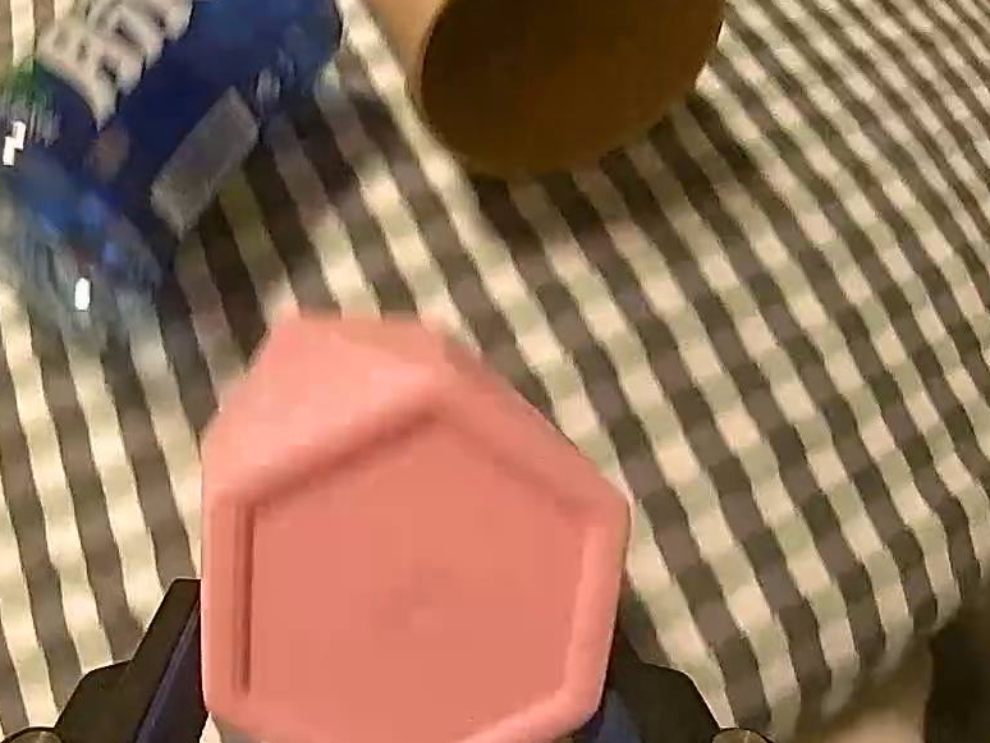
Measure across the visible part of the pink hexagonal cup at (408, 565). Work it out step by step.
Real size ≈ 4.8 cm
Edges: (200, 539), (621, 593)
Size in the image = √((621 - 200)² + (593 - 539)²) = 424 px
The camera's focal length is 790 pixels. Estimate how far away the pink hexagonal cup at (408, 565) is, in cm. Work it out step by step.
Depth = focal length · real size / size in the image = 790 · 4.8 / 424 = 8.9 cm
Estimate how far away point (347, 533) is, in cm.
8.3
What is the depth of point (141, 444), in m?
0.20
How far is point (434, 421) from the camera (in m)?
0.08
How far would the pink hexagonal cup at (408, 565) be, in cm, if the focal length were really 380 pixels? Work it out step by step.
Depth = focal length · real size / size in the image = 380 · 4.8 / 424 = 4.3 cm
